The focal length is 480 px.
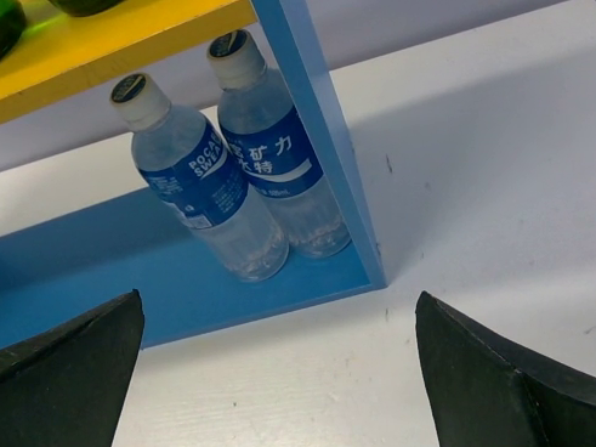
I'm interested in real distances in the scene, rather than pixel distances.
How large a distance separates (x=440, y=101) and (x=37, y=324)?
49.1 cm

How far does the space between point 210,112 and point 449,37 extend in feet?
0.992

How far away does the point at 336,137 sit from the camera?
0.302 metres

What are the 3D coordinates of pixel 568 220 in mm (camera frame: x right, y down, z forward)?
(222, -2, 391)

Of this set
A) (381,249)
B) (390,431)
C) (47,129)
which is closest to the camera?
(390,431)

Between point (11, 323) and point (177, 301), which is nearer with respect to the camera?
point (177, 301)

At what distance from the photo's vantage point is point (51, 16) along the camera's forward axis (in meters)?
0.253

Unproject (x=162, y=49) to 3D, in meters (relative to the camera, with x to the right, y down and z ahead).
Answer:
(-0.060, -0.077, 0.213)

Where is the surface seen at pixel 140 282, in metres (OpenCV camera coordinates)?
(-0.163, 0.061, 0.490)

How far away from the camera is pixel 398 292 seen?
1.322ft

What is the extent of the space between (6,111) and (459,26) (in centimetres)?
50.1

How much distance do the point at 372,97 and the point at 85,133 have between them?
401 millimetres

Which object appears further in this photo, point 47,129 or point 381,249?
point 47,129

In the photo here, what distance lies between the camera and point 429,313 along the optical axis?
13.3cm

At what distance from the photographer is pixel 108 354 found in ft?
0.400

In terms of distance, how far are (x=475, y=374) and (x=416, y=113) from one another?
444 mm

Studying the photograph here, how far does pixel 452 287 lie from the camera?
0.390 meters

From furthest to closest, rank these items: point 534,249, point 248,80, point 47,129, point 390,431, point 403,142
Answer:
point 47,129
point 403,142
point 534,249
point 390,431
point 248,80

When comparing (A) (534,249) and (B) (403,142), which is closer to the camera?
(A) (534,249)

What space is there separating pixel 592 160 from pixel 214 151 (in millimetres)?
323

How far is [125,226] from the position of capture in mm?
543

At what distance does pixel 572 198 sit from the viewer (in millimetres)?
400

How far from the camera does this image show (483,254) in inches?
15.65
